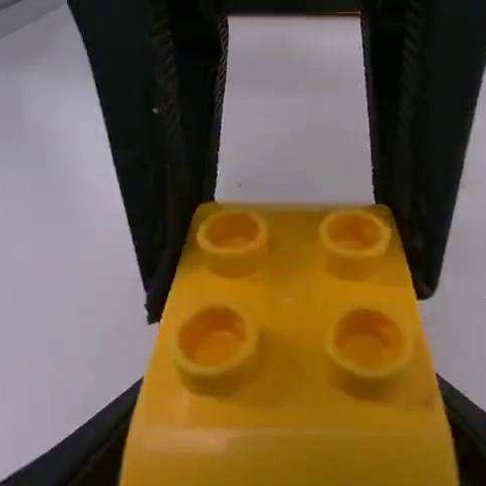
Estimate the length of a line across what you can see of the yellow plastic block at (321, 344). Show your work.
Actual size ≈ 3.5 cm
Edge pixels: (156, 344), (425, 344)
Size in pixels = 425 - 156 = 269 px
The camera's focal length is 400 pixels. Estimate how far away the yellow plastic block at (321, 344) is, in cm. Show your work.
Depth = focal length * actual size / size in pixels = 400 * 3.5 / 269 = 5.2 cm
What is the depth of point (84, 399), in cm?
10.8
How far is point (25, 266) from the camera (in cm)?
14.3
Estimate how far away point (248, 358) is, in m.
0.048
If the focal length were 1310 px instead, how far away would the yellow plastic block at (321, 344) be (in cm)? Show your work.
Depth = focal length * actual size / size in pixels = 1310 * 3.5 / 269 = 17.0 cm
